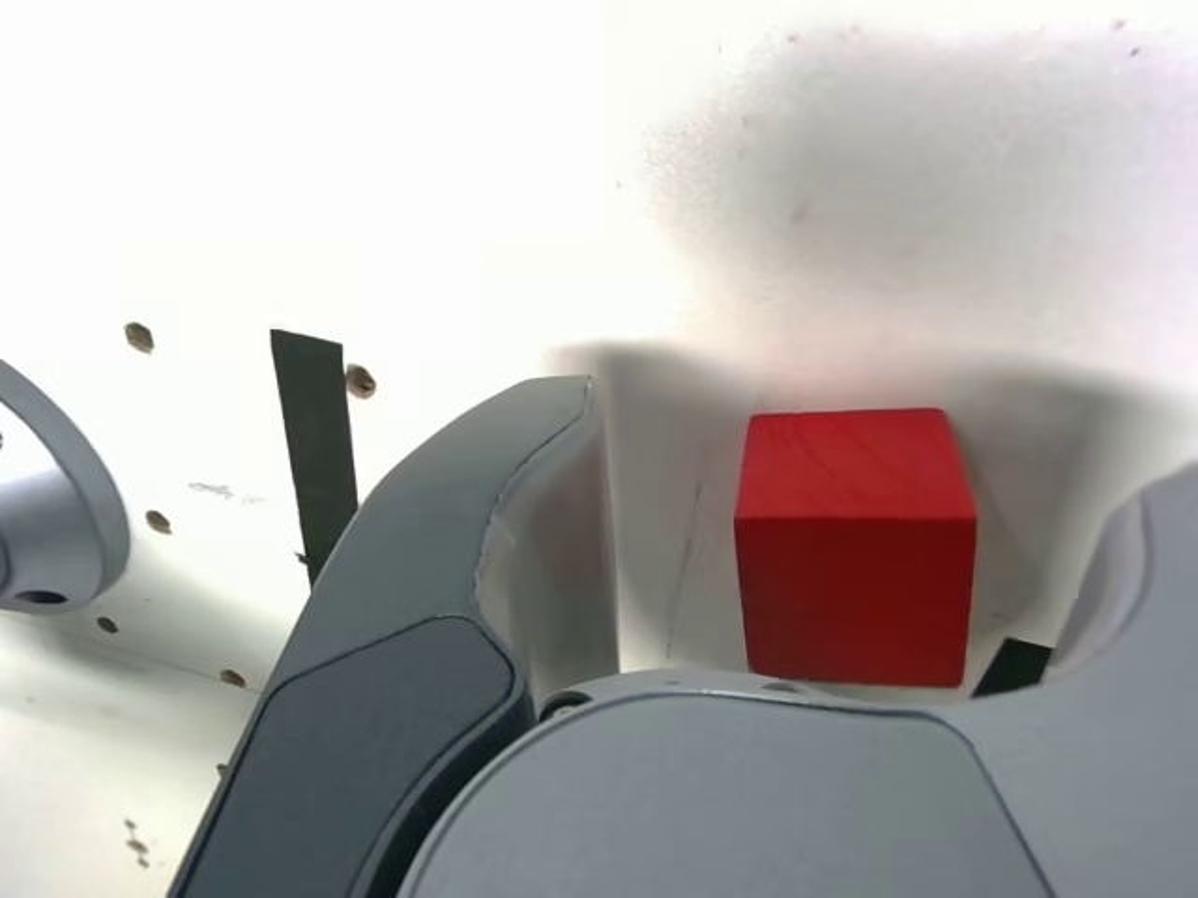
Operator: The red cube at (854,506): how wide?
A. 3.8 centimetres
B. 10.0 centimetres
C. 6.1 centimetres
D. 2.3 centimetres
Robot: A
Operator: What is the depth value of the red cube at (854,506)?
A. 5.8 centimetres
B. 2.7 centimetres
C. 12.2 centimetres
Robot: C
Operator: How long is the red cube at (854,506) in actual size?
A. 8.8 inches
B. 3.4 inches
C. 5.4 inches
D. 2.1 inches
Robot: D
